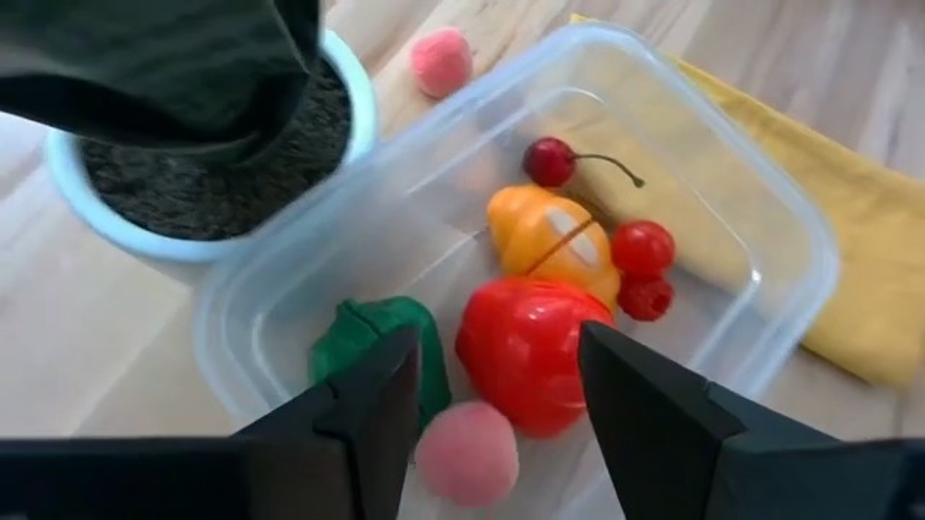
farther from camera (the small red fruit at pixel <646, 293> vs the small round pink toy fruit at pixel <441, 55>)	small round pink toy fruit
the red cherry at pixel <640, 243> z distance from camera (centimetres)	19.4
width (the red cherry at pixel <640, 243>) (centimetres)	2.5
